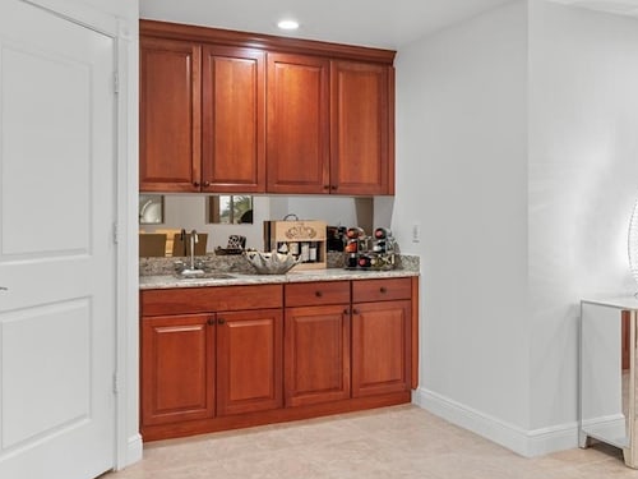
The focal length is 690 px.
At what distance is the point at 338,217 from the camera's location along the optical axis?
4.86m

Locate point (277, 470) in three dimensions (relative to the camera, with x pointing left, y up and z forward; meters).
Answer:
(0.20, -1.12, 3.36)

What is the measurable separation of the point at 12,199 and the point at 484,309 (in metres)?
2.45

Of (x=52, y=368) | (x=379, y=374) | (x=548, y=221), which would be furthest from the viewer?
(x=379, y=374)

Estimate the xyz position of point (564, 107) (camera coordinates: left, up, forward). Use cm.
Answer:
(-130, 70, 360)

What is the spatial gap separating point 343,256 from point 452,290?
38.6 inches

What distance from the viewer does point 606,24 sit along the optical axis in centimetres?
371

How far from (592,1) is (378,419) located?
2.64 meters

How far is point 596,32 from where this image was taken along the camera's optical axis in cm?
368

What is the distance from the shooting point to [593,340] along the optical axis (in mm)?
3537

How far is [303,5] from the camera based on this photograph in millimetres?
3666

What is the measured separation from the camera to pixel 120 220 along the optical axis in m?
3.37

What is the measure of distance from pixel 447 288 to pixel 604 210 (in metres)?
1.01

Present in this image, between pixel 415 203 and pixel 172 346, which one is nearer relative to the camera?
pixel 172 346

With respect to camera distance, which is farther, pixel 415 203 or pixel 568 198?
pixel 415 203

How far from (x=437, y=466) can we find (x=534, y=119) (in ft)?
5.96

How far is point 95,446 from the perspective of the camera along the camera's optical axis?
325 cm

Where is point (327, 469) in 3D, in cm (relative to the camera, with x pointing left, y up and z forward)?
(-4, -111, 336)

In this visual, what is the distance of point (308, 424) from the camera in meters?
4.11

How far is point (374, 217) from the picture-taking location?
4946 millimetres

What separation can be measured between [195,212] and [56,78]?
4.88 feet

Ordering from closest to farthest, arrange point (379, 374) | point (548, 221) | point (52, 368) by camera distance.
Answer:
point (52, 368) < point (548, 221) < point (379, 374)
